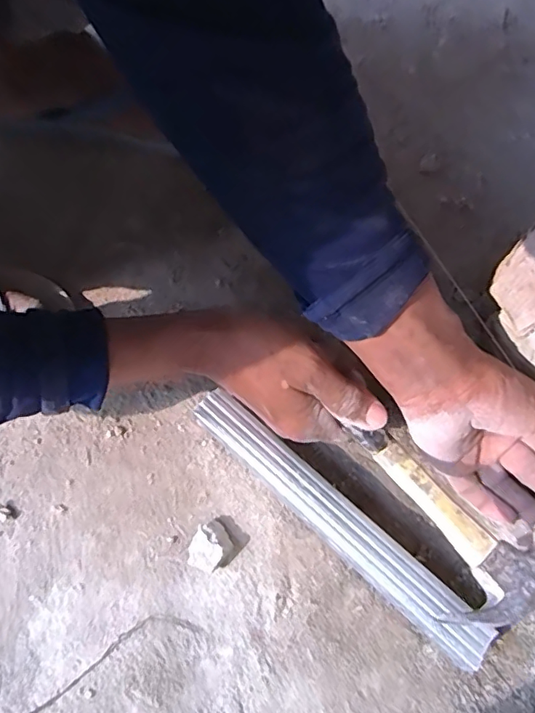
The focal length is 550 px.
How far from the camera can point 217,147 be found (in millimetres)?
281

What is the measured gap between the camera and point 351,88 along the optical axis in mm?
277

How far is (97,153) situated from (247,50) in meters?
0.333

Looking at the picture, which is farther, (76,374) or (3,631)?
(3,631)

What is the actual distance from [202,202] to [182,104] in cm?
25.6

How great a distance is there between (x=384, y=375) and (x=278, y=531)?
0.501ft

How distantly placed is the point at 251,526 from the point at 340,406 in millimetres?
132

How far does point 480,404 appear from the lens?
1.119 feet

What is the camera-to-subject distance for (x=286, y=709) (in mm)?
376

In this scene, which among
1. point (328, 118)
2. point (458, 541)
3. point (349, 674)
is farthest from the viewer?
point (349, 674)

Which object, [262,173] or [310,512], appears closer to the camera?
[262,173]

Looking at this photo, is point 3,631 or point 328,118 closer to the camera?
point 328,118

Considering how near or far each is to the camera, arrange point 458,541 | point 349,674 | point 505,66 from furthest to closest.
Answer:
point 505,66 > point 349,674 > point 458,541

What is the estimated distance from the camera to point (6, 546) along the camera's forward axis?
0.412 meters

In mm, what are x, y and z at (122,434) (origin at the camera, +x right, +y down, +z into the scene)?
(-117, 63, 442)

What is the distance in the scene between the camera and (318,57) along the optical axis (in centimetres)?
26.1

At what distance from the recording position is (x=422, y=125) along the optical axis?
1.689ft

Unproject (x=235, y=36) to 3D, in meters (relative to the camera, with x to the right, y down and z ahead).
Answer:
(-0.014, -0.140, 0.240)

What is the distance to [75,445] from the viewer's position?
0.439 metres

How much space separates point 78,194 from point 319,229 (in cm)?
32.5

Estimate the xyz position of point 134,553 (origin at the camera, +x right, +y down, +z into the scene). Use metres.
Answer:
(-0.099, 0.147, 0.410)

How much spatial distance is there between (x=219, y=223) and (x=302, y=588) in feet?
1.059

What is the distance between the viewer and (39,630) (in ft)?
1.293
